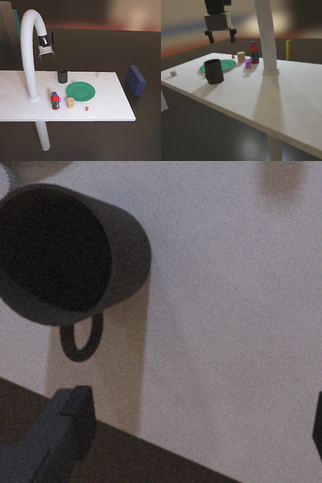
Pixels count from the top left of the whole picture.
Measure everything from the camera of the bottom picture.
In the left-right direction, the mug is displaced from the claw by 0.13 meters to the left.
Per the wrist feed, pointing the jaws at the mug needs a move up.
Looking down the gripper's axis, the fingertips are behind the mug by 0.22 meters.
